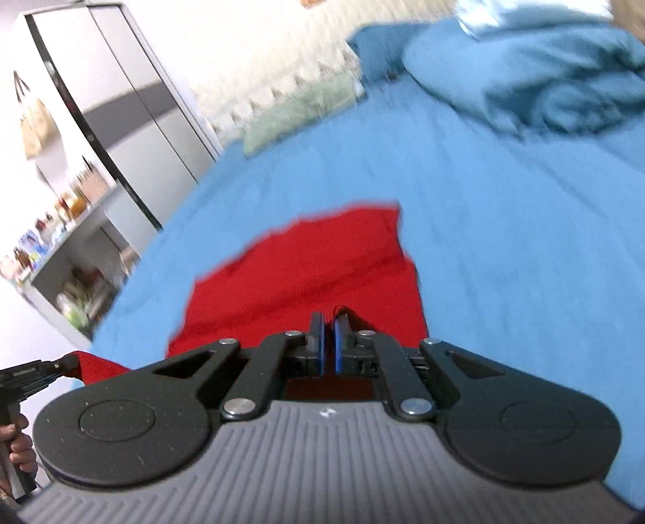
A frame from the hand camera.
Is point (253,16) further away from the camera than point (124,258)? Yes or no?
Yes.

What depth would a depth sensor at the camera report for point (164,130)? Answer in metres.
Maybe 1.53 m.

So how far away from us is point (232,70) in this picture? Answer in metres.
Point (232,70) sits about 1.48 m away.

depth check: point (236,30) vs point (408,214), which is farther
Point (236,30) is further away.

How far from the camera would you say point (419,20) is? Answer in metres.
The camera is 1.21 m from point (419,20).

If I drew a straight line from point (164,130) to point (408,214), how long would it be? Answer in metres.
Roughly 1.70 m.

